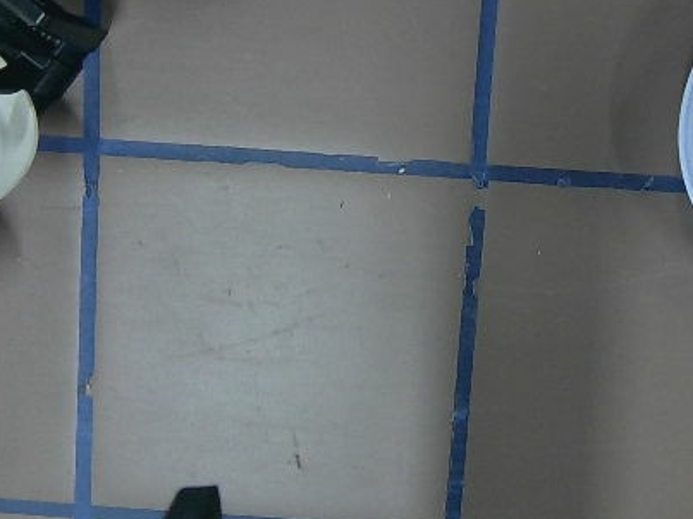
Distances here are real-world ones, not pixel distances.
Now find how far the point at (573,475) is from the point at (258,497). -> 20.5 cm
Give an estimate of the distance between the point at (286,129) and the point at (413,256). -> 11.1 cm
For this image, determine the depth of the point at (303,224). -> 49.9 cm
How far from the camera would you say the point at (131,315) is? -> 51.7 cm
